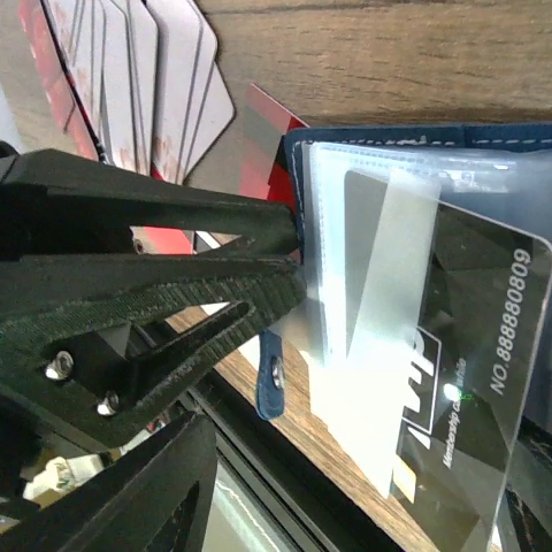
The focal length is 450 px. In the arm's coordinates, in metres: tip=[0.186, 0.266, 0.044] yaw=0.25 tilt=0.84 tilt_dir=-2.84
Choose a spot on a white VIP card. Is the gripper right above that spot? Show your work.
White VIP card: at (178, 22)
Spot straight below the gripper: (404, 401)
Offset right in the image ≈ -0.121 m
Offset up in the image ≈ 0.083 m
Image right, in the arm's axes = (cos(yaw), sin(yaw)) = (cos(0.25), sin(0.25)) = (0.969, 0.247)
Image up, in the arm's axes = (-sin(yaw), cos(yaw)) = (-0.247, 0.969)
Move = offset right × image right + offset up × image up = -0.121 × (0.969, 0.247) + 0.083 × (-0.247, 0.969) = (-0.138, 0.051) m
Goal = tip + move = (0.186, 0.266) + (-0.138, 0.051) = (0.048, 0.317) m
Length of the move = √((-0.138)² + 0.051²) = 0.147 m
Lined up (within 0.02 m)? 0.147 ≥ 0.02, so no
